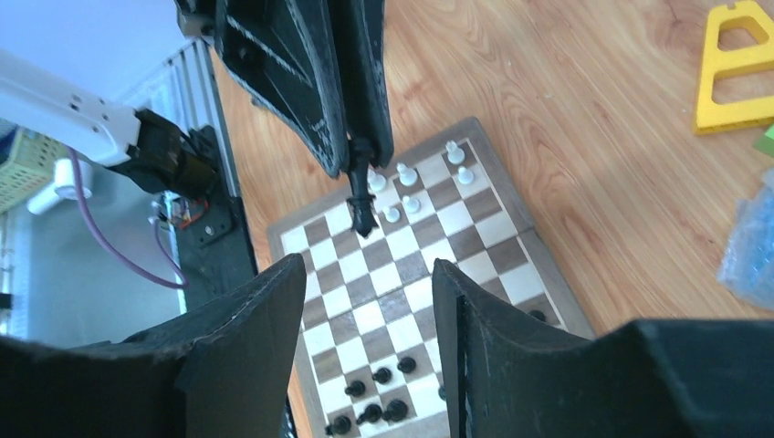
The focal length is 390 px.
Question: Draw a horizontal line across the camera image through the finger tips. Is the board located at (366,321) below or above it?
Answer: below

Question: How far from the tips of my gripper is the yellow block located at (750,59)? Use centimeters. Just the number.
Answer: 42

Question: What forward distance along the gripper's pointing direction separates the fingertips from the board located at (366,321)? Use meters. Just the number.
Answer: 0.10

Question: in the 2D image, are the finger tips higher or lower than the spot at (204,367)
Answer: higher

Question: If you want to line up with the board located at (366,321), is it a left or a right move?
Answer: left

